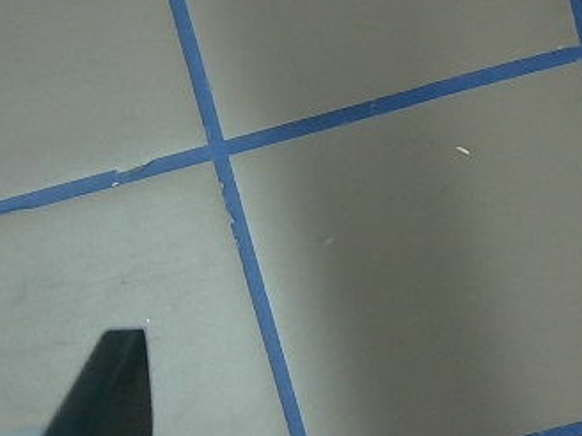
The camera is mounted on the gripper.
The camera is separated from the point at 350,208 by 0.52m.
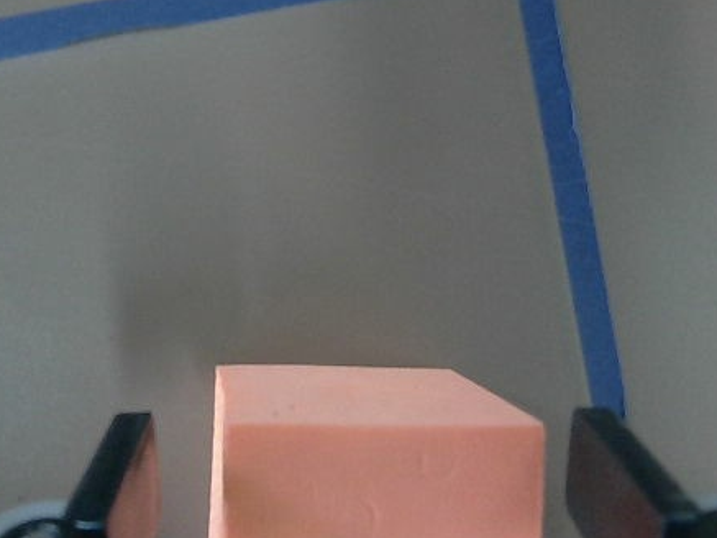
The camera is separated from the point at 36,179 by 0.18m.
